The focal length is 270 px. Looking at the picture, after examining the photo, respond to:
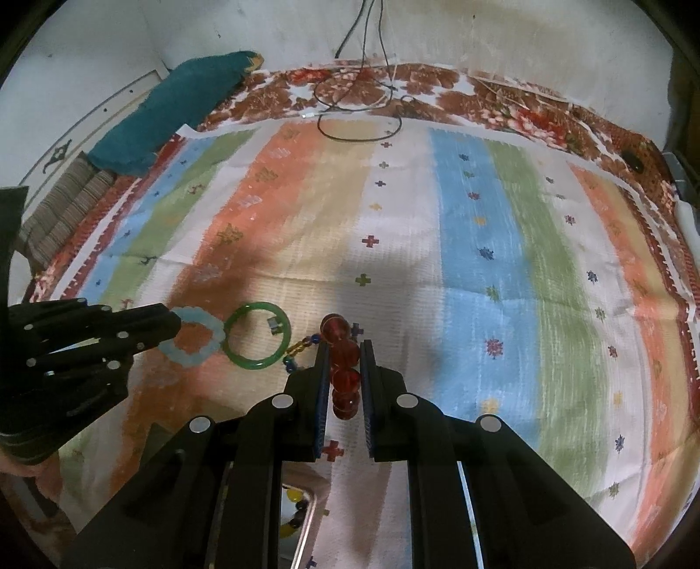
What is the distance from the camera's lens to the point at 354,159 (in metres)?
0.410

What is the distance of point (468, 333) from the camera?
9.44 inches

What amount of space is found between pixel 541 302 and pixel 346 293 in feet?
0.734

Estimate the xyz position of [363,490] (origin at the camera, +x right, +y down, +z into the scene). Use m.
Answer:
(0.012, 0.166, 0.173)

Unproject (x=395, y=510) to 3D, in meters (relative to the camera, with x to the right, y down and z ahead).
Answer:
(0.037, 0.180, 0.159)

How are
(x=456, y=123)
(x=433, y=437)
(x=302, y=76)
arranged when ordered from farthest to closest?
(x=302, y=76) → (x=456, y=123) → (x=433, y=437)

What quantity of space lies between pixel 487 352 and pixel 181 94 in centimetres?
96.5

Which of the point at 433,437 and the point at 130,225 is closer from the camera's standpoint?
the point at 433,437

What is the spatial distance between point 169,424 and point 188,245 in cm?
24.2

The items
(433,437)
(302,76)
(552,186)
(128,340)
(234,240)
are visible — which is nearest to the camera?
(433,437)

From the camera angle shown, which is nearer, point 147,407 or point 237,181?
point 147,407

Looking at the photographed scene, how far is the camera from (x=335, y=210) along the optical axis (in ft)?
1.137

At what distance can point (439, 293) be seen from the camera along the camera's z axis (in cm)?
26.5

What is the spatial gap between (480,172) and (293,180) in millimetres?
307

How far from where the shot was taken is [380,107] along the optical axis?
534 mm

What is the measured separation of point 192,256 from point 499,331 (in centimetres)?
38.2

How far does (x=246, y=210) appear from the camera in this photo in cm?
36.0

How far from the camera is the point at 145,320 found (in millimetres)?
128

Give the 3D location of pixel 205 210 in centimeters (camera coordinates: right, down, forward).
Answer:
(-22.7, -12.1, 37.2)

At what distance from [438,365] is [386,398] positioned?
16.2cm

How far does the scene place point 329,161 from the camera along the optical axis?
41.2 centimetres

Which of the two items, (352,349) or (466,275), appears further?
(466,275)

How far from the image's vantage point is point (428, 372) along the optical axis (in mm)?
225
